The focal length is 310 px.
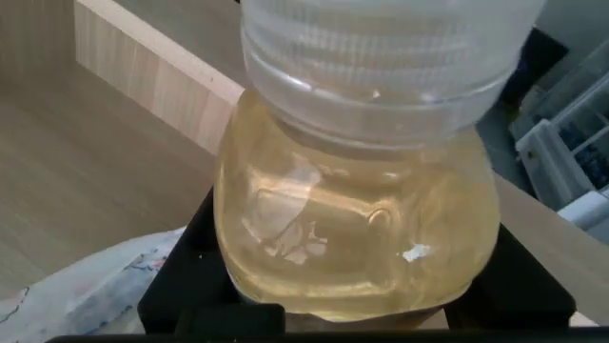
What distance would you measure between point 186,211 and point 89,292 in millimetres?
170

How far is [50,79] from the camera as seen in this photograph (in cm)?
49.1

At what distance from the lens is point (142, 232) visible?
0.40 metres

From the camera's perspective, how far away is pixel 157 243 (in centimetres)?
33.6

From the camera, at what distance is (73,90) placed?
0.49 metres

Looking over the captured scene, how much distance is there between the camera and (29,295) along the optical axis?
283 mm

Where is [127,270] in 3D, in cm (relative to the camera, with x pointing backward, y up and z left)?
(-31.5, -10.3, 18.0)

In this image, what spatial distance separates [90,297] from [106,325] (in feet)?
0.11

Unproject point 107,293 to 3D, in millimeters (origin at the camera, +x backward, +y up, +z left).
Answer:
(-300, -122, 192)

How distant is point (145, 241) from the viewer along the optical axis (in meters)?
0.33

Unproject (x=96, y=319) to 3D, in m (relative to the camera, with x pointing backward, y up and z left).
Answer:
(-0.296, -0.145, 0.200)

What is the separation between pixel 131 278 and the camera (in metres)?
0.31

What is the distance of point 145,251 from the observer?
1.079 feet

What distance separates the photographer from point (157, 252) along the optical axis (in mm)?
332
